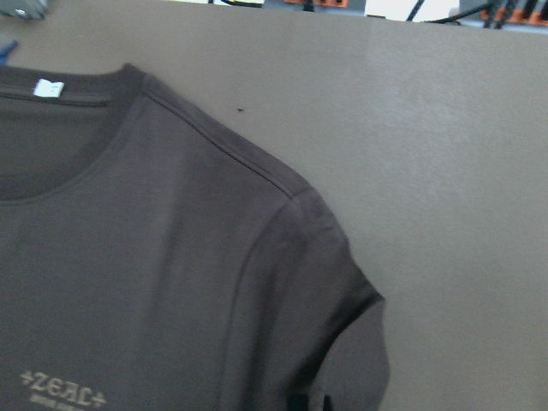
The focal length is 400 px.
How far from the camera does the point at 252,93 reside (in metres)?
0.268

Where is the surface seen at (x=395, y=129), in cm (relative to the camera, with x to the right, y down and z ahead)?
(7.6, -4.7, 25.2)

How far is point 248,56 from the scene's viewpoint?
0.275 metres

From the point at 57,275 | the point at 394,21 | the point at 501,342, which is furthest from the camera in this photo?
the point at 394,21

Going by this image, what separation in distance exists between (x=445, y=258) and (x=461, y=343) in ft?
0.155

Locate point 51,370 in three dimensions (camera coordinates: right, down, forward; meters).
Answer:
(-0.133, 0.099, 0.235)

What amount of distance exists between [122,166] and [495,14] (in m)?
0.291

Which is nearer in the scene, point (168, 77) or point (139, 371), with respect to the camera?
point (139, 371)

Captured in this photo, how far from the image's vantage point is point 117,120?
271mm

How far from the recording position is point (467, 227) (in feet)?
0.765

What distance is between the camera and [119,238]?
252 mm

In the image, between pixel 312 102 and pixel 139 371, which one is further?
pixel 312 102

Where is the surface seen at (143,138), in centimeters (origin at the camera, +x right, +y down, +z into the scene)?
(-8.8, -4.4, 26.6)

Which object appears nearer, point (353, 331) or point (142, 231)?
point (353, 331)

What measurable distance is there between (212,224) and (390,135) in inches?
4.96

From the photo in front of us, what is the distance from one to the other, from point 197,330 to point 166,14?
222 mm

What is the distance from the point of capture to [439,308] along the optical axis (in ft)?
0.734

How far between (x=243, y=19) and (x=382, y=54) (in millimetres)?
101

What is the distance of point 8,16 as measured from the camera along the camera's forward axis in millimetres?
299

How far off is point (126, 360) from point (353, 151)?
0.187m

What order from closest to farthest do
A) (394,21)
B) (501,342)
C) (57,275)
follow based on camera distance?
(501,342) → (57,275) → (394,21)

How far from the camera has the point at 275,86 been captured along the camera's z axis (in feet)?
0.878

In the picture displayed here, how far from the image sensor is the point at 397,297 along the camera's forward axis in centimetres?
22.8
